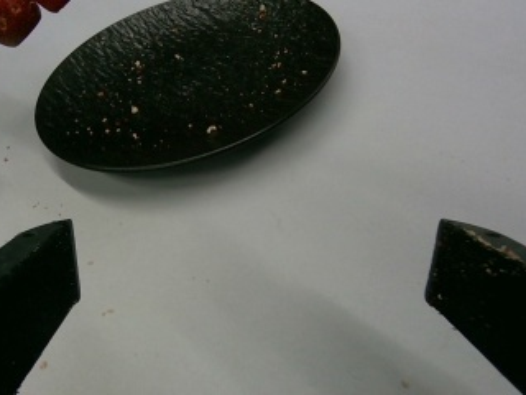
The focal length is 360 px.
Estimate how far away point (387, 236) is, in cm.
15.3
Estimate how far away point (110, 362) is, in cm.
14.4
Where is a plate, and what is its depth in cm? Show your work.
Position in the image: (191, 78)
Edge pixels: (36, 122), (338, 35)
Span in pixels = sqrt((338 - 36)^2 + (122 - 35)^2) = 314 px
Physical span: about 19.6 cm
Depth = focal length * physical span / span in pixels = 360 * 19.6 / 314 = 22.5 cm
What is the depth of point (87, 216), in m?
0.199
